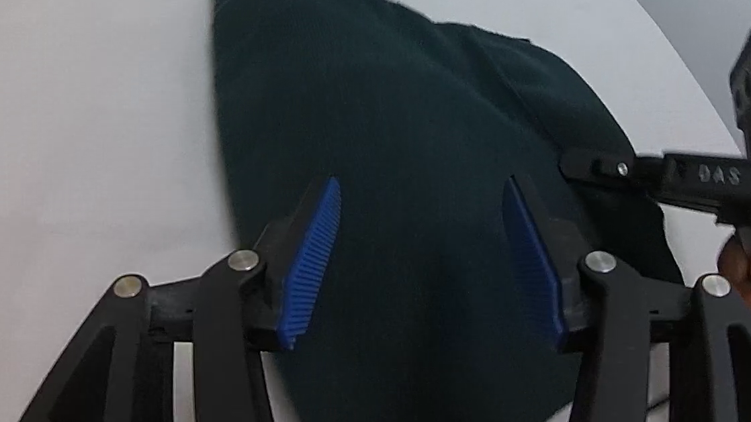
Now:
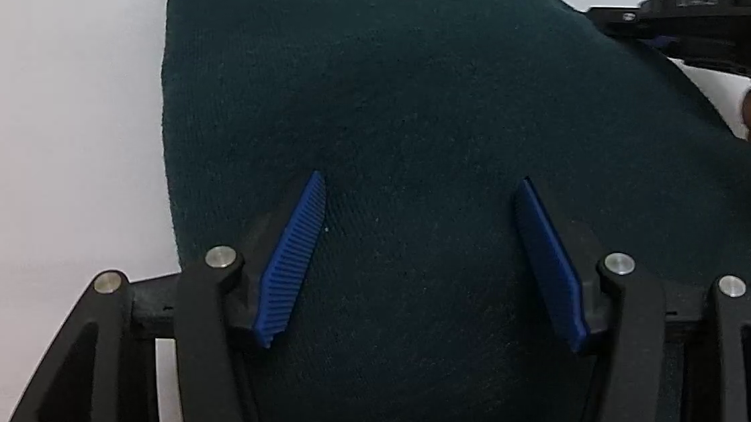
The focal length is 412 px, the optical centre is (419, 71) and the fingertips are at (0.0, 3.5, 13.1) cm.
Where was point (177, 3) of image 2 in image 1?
[222, 8]
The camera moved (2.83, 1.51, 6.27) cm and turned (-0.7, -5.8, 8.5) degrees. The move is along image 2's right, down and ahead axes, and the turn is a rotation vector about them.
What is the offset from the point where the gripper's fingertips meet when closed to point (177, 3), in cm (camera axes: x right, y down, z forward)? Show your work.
Same point in image 1: (222, 8)
Lens distortion: too large to triangulate
Depth by eye ≈ 16.1 cm
Right of the camera ≈ -10.9 cm
Down from the camera ≈ -3.1 cm
From the fingertips = (right, down, depth) - fingertips = (-10.9, -3.1, 16.1) - (0.0, 3.5, 13.1) = (-10.9, -6.6, 3.0) cm
If I closed now, would that point be between the fingertips? no
